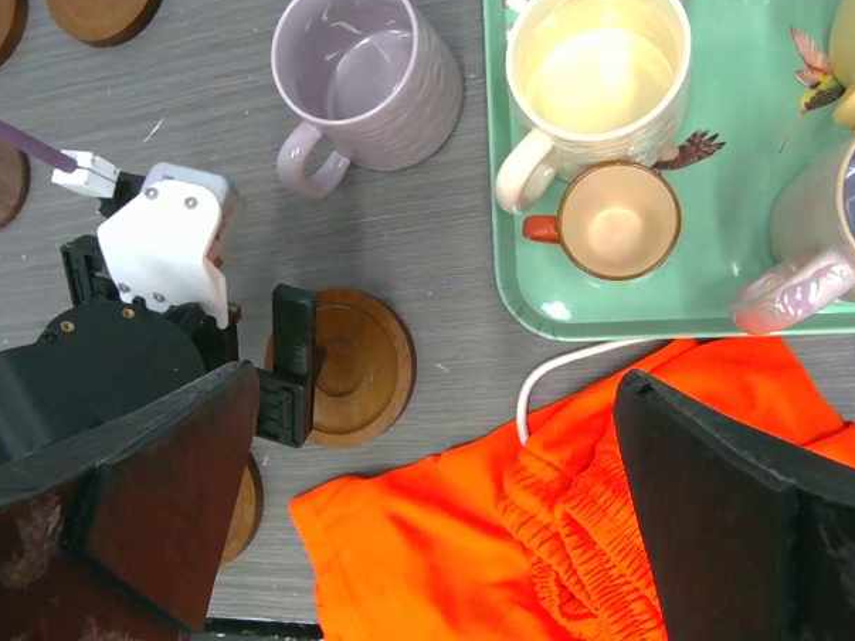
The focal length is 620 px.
- Lateral offset direction of the lilac mug at pixel column 366, row 73 relative to the TCP: left or right?
- The lilac mug at pixel column 366, row 73? left.
- how far left or right do the fingers have to go to be in line with the cream mug at pixel column 600, row 34
I need it in cm.
- 10.0 cm to the right, roughly.
- What's the left-right separation from the fingertips to the orange cloth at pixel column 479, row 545 in cm?
- Best guess: 2.5 cm to the right.
